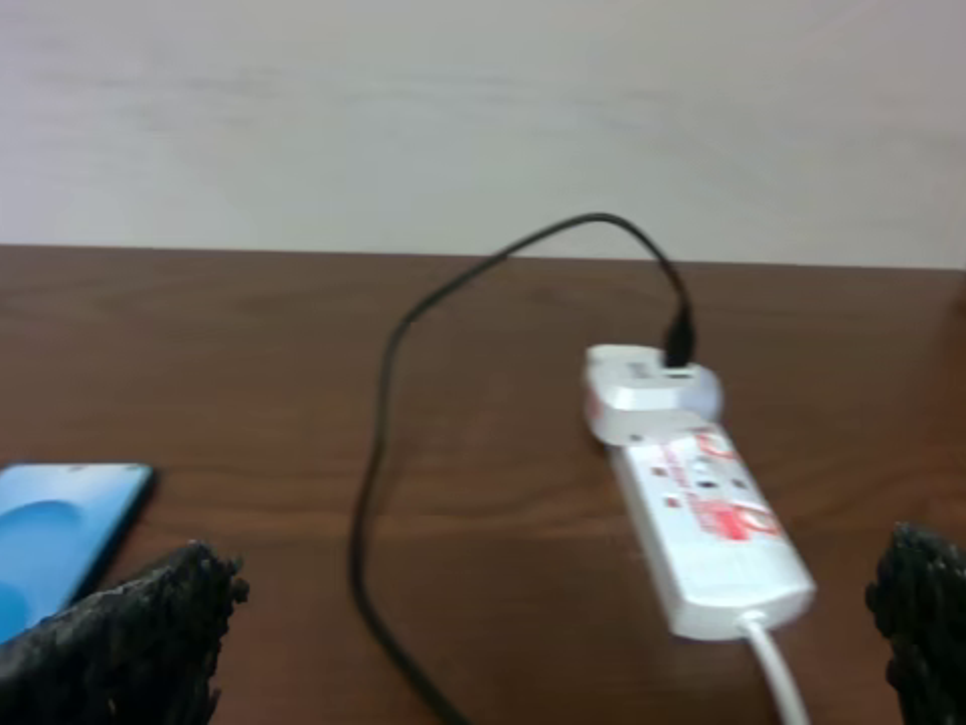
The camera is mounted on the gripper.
Relative to the end effector, the phone falls on the left.
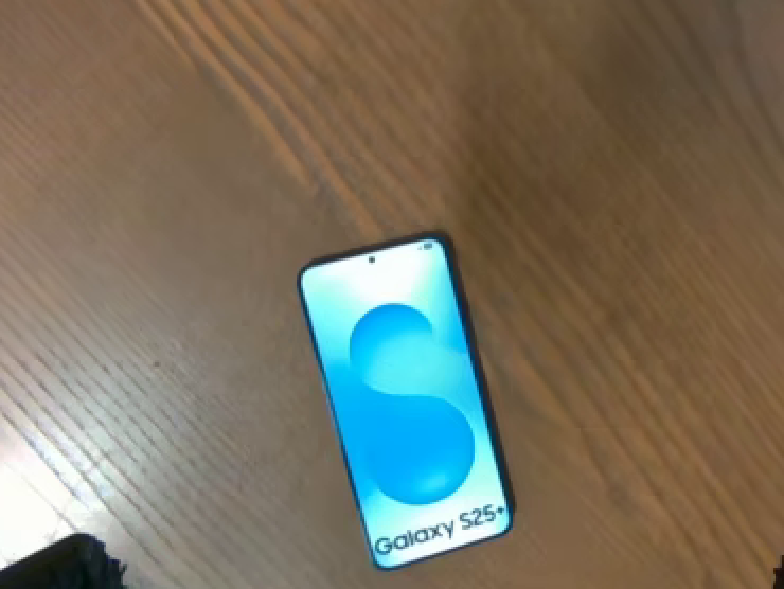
Relative to the end effector, the phone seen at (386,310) falls on the left.
